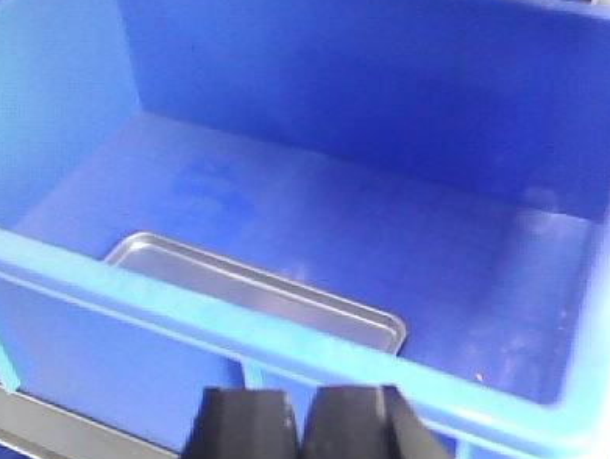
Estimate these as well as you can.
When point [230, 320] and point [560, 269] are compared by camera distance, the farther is point [560, 269].
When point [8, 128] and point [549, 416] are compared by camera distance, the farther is point [8, 128].
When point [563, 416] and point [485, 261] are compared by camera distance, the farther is point [485, 261].
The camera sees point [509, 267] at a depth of 557 millimetres.
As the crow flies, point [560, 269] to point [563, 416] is 278 millimetres.
